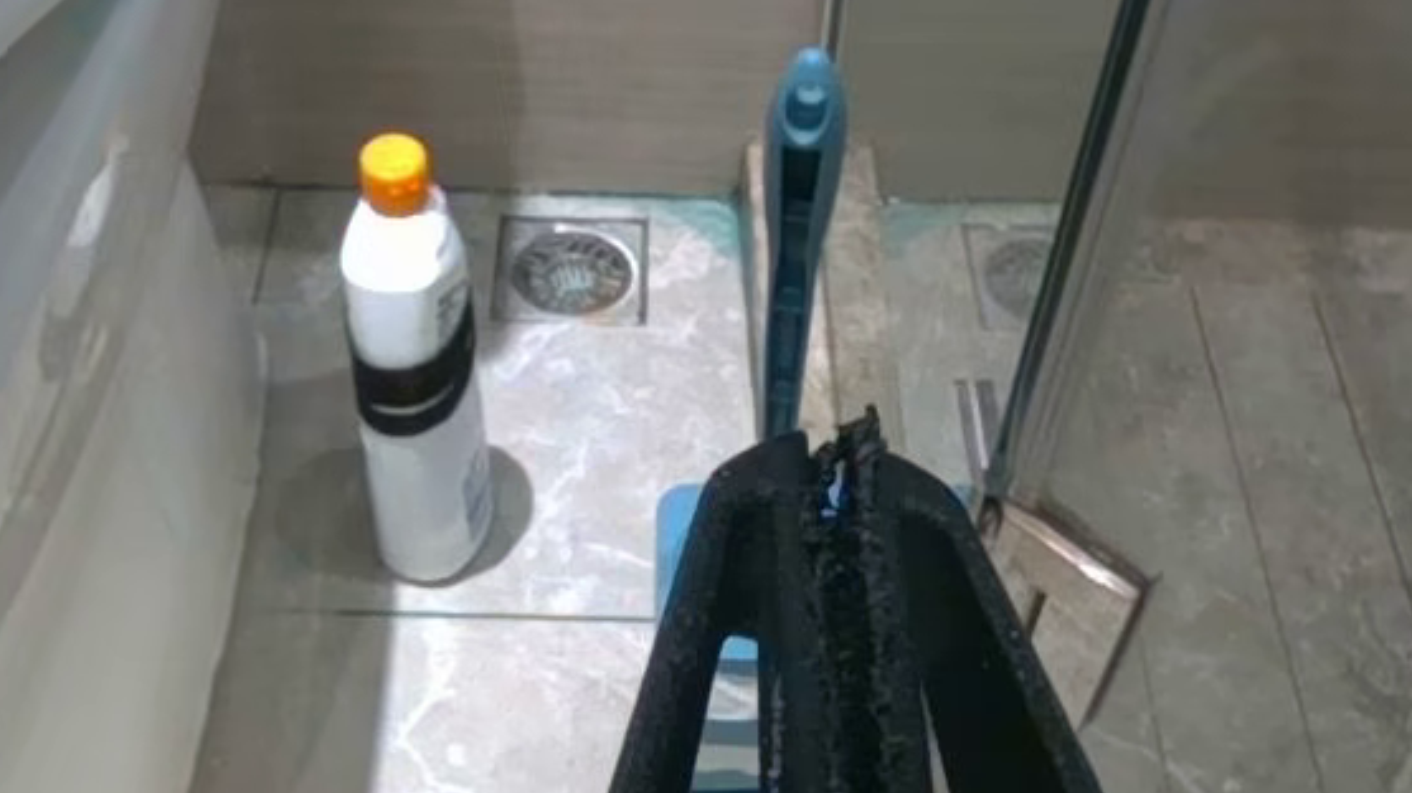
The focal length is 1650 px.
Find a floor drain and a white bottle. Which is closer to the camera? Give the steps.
Floor drain: pixel (571, 282), depth: about 95.1 cm
White bottle: pixel (404, 249), depth: about 69.9 cm
Compare the depths: 69.9 < 95.1
Closer to the camera: white bottle
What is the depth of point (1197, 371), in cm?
44.3
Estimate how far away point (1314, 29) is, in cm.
37.0
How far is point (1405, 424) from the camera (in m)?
0.410
